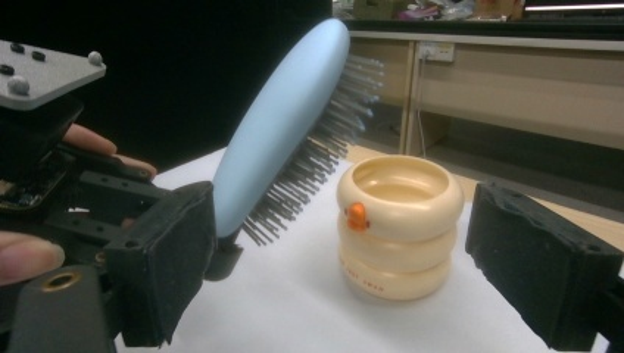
The spot at (373, 325) is at a depth of 258 mm.
The camera is separated from the spot at (346, 166) by 501 mm.
The scene depth at the spot at (529, 308) is 74 mm.
Along the camera's viewing axis, the spot at (234, 75) is 711 mm out.
